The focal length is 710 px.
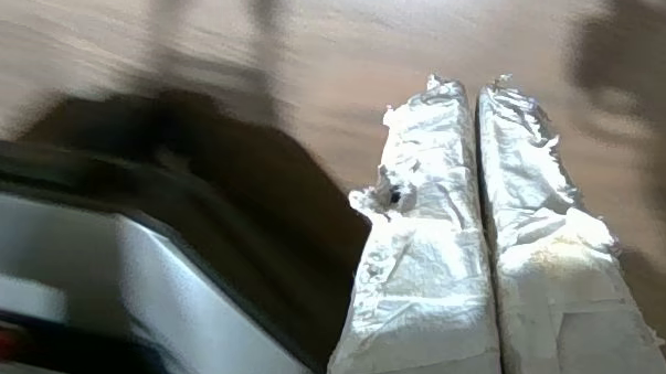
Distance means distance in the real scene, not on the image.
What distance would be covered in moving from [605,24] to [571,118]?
91mm

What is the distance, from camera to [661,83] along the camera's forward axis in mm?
605

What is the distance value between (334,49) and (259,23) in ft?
0.246

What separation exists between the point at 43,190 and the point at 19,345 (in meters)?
0.129

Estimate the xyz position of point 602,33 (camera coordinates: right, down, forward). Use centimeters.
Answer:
(23.7, -13.5, 60.0)

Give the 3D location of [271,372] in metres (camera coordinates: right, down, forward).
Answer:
(-0.042, 0.130, 0.517)

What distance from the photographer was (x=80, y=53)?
0.736 m

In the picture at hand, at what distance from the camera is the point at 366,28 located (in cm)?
65.2

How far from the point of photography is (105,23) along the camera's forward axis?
715mm

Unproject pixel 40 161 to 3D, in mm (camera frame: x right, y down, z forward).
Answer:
(-205, -19, 527)

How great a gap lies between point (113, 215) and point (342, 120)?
0.899ft

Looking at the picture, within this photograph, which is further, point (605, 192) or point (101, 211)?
point (605, 192)

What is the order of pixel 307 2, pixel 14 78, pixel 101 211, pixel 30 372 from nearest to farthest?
1. pixel 101 211
2. pixel 30 372
3. pixel 307 2
4. pixel 14 78

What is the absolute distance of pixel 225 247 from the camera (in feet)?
1.709

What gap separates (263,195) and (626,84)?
0.374 m

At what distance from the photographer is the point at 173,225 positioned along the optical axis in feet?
1.608

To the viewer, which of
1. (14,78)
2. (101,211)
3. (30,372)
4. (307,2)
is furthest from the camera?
(14,78)

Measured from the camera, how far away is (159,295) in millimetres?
498

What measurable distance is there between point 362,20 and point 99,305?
0.329 meters

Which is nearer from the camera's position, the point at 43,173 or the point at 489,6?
the point at 43,173

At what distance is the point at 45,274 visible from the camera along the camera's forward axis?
0.513 m

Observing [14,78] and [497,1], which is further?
[14,78]

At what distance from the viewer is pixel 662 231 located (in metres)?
0.662
